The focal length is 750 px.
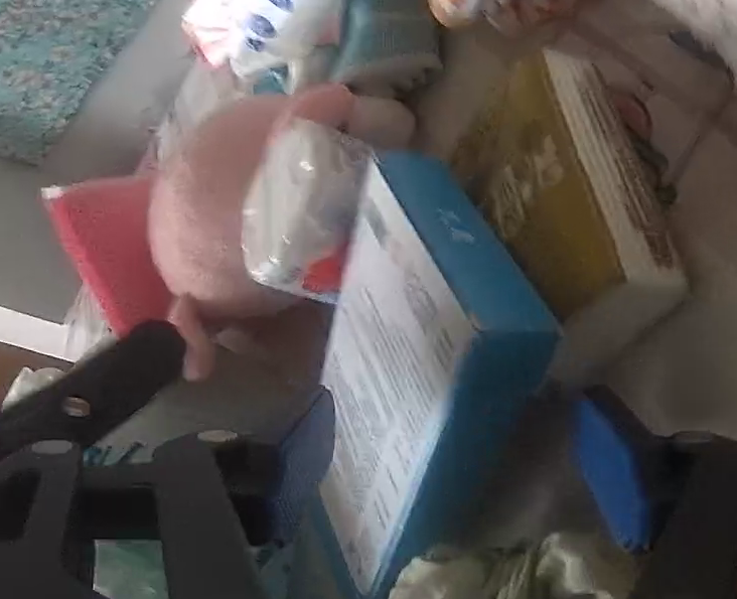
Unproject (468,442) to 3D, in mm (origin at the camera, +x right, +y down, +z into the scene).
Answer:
(18, 27, 140)

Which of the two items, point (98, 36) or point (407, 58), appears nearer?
point (407, 58)

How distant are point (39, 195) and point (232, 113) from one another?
203.2cm

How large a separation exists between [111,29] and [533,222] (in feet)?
6.351

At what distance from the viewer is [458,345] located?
131mm

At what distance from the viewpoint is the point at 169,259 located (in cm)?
25.8

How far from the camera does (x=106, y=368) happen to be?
0.177m

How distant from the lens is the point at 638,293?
145 mm

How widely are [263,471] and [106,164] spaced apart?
2.157m

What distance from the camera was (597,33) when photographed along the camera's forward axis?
0.203 metres

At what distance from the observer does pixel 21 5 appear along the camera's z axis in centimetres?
172.5

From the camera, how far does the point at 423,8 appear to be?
0.872ft

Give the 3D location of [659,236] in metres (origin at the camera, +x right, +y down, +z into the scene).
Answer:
(0.062, -0.013, 0.153)

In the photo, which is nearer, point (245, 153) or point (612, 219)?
point (612, 219)

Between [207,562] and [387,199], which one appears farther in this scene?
[387,199]

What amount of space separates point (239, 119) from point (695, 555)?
222 millimetres

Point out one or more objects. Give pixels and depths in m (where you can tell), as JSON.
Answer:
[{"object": "pale green cloth", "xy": [508, 572]}, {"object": "yellow box", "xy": [568, 206], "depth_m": 0.155}, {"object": "blue box", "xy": [427, 337], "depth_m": 0.141}, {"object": "plush", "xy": [205, 237], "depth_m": 0.248}]

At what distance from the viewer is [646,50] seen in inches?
7.27
